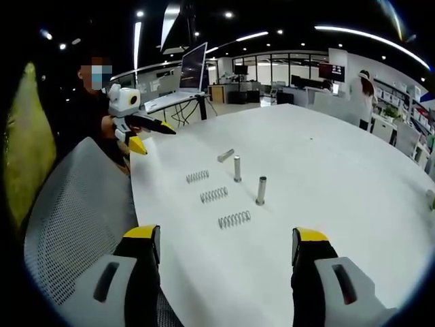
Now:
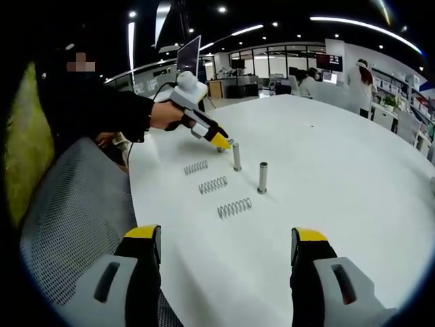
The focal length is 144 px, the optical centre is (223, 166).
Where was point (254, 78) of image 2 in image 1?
[256, 84]
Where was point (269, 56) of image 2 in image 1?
[272, 63]
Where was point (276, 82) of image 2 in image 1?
[278, 89]
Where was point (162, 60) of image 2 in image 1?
[165, 61]
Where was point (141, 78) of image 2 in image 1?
[143, 78]
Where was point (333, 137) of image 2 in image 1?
[331, 151]
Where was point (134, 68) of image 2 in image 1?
[138, 68]
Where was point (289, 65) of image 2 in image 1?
[291, 73]
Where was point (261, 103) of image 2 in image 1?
[262, 113]
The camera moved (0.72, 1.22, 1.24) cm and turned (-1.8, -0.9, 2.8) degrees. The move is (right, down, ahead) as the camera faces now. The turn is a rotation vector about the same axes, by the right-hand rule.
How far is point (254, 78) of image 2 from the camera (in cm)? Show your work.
Match in image 1: (256, 84)
Lens distortion: too large to triangulate
Depth by eye ≈ 459.0 cm
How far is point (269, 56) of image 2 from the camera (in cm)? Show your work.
Match in image 1: (272, 63)
Lens distortion: too large to triangulate
Depth by eye ≈ 442.4 cm
